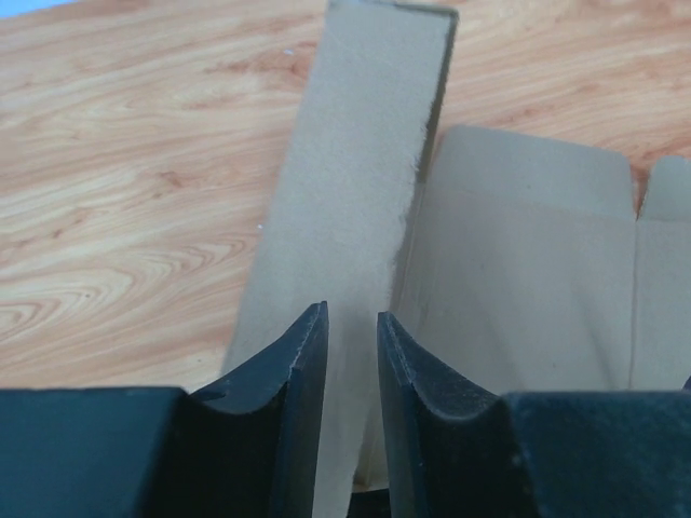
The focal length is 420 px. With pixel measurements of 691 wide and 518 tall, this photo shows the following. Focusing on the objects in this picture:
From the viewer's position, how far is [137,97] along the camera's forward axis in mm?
414

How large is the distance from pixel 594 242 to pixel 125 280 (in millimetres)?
390

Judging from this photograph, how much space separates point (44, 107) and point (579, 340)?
531 millimetres

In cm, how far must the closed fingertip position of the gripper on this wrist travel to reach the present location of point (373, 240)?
4.1

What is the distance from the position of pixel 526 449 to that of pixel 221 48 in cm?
47.9

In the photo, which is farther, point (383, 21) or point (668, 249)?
point (668, 249)

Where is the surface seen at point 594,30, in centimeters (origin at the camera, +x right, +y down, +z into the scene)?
(23.7, -22.7, 40.7)

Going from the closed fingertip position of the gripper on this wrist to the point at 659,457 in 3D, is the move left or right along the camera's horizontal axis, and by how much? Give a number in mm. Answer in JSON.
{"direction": "right", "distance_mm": 24}

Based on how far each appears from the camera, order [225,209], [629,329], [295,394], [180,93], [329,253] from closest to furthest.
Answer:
1. [295,394]
2. [329,253]
3. [629,329]
4. [225,209]
5. [180,93]

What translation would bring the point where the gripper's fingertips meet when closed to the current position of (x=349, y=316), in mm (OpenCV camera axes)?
(0, 3, 18)

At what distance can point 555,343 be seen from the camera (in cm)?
30.7

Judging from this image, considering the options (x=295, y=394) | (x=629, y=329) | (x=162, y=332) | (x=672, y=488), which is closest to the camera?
(x=672, y=488)

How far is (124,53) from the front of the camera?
0.43 m

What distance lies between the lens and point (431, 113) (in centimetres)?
19.1

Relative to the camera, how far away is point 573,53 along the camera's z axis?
1.315ft

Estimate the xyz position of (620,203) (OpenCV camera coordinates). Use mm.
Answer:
(222, -49, 345)

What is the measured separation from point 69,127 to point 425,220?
0.36 meters

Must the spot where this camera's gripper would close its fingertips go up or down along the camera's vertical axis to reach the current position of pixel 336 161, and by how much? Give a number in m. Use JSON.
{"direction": "up", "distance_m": 0.064}

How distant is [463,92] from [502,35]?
78 mm

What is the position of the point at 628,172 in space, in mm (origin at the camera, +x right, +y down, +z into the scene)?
(240, -79, 362)

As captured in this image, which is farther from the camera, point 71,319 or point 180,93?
point 180,93

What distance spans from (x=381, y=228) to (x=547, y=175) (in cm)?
23.8

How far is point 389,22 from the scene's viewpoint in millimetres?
203

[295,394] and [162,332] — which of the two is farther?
[162,332]

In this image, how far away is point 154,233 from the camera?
0.38m

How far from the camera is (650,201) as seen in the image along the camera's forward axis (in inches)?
13.72

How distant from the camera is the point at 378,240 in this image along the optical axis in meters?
0.18
